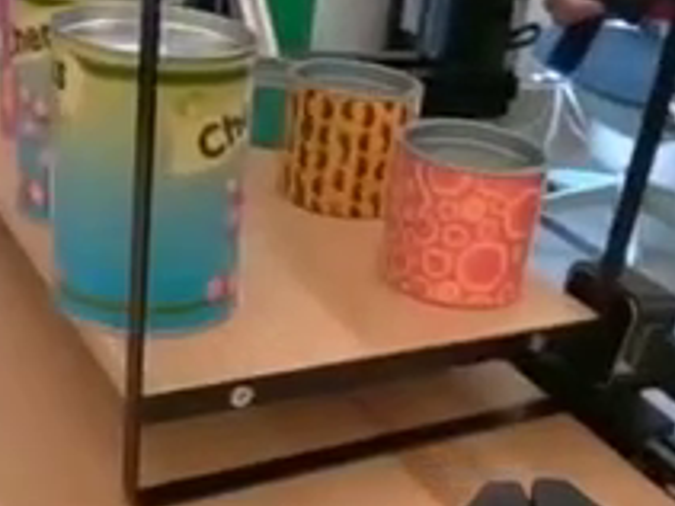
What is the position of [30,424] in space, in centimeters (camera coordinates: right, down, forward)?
(-11.2, 6.3, 38.4)

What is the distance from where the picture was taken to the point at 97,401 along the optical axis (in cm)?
40.6

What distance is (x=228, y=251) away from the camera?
375 millimetres

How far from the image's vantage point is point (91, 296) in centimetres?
36.0

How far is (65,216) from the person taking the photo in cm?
35.7

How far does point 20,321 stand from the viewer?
1.489 ft

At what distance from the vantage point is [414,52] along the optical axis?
3.006 ft

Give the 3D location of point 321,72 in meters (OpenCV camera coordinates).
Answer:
(-0.006, -0.085, 0.503)

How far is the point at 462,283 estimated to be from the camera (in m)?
0.42

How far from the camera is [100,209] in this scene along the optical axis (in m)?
0.35

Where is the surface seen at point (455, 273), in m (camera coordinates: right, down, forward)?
(0.048, 0.009, 0.415)

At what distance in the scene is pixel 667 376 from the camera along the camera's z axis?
1.379 feet
